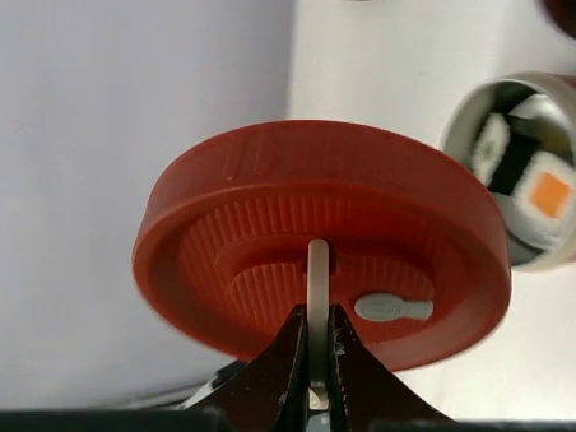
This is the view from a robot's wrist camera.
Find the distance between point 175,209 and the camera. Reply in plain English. Point 175,209 sits 12.3 centimeters from the camera.
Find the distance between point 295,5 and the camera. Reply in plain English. Point 295,5 sits 62.9 centimeters from the camera.
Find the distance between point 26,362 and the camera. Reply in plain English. Point 26,362 sits 74.8 centimeters from the camera.
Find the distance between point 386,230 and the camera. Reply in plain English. Point 386,230 sits 12.6 centimeters from the camera.
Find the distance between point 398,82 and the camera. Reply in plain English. Point 398,82 sits 44.7 centimeters from the camera.
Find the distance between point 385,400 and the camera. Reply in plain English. Point 385,400 sits 7.7 centimeters from the camera.
